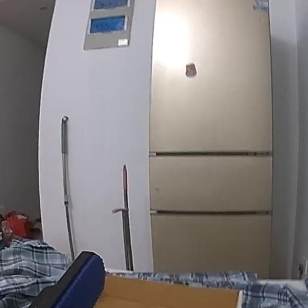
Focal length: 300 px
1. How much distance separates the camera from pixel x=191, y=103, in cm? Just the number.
120.9
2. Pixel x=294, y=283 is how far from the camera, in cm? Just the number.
45.3
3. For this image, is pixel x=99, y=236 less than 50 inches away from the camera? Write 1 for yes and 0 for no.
0
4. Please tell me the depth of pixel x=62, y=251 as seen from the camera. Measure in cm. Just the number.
190.6
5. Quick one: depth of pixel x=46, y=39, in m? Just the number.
3.493
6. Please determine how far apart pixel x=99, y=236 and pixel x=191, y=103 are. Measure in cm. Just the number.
109.7
